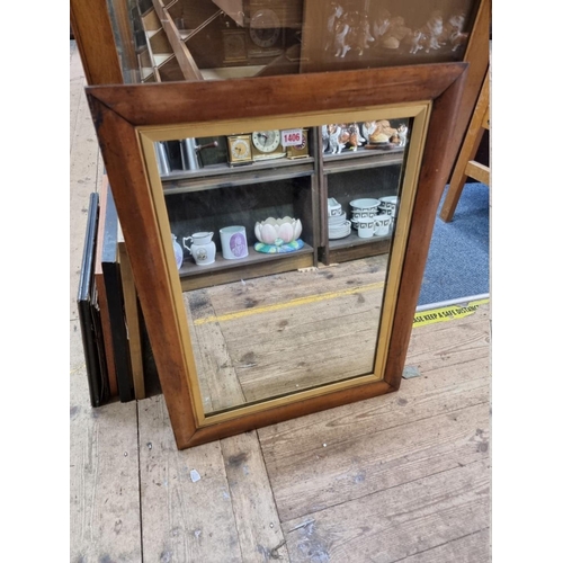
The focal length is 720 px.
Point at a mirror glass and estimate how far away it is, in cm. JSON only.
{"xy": [287, 247], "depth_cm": 135.6}
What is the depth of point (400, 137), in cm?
118.6
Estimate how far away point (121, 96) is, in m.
0.992
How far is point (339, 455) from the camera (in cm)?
132.1
